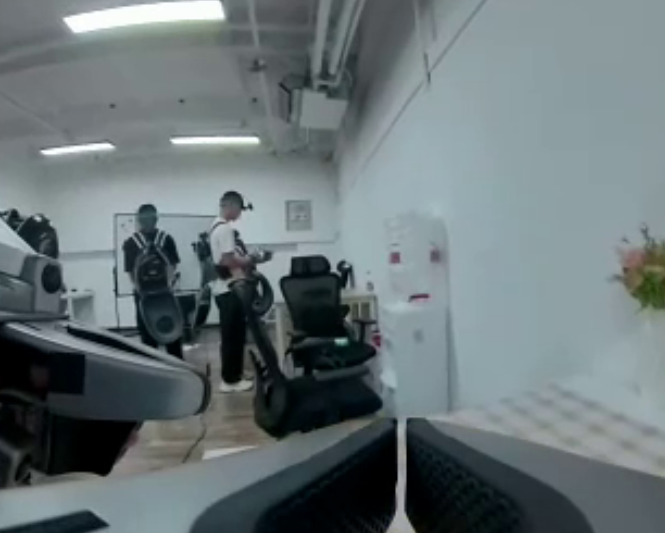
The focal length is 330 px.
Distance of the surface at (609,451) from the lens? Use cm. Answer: 35.1 cm.
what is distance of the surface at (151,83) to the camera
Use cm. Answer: 339.0 cm.
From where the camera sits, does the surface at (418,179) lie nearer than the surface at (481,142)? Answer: No.
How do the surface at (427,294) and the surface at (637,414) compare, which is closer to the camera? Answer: The surface at (637,414).
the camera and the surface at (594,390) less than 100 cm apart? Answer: Yes.
